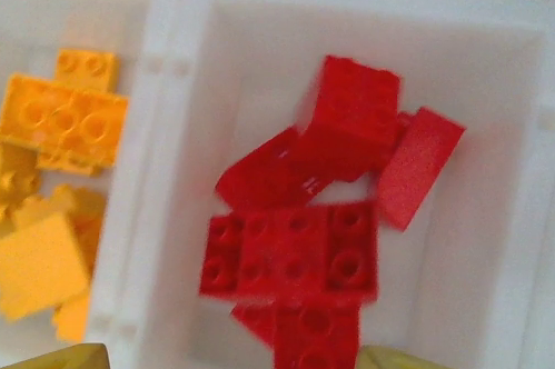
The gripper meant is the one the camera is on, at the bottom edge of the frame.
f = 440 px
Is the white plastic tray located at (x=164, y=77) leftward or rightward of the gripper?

Left

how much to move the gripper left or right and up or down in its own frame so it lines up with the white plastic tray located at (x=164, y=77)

Left: 2.3 cm, up: 4.7 cm

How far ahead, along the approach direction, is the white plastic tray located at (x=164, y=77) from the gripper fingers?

7.9 cm

